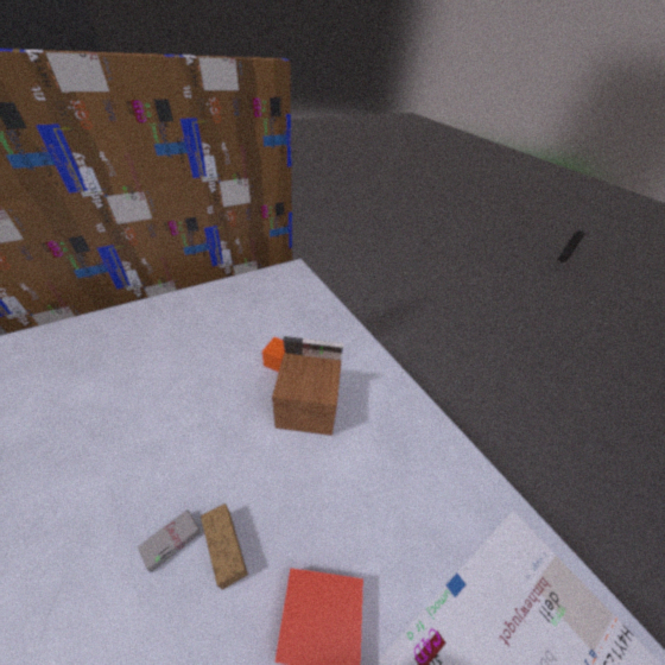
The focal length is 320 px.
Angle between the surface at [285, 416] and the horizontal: 90 deg
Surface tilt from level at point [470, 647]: 0 deg
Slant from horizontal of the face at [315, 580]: 0 deg
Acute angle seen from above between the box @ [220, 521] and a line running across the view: 62 deg
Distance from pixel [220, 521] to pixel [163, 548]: 0.06 m
